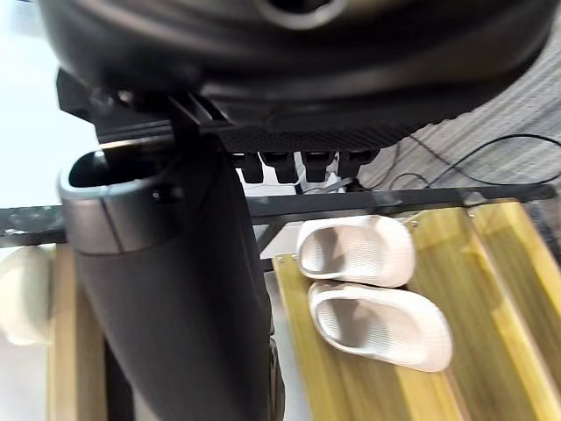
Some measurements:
Q: Now find how far the spot at pixel (154, 196) is from the spot at pixel (250, 388). Answer in inches. Just the number.
A: 2.0
Q: Now find how far the spot at pixel (401, 75) is from the spot at pixel (109, 321). Answer in inches. Just the number.
A: 2.7
Q: Now find how far the spot at pixel (215, 120) is from the spot at pixel (354, 373). Answer in inches. Just the number.
A: 20.5
Q: Quick one: depth of the spot at pixel (215, 120), in inches? Just the number.
A: 2.3
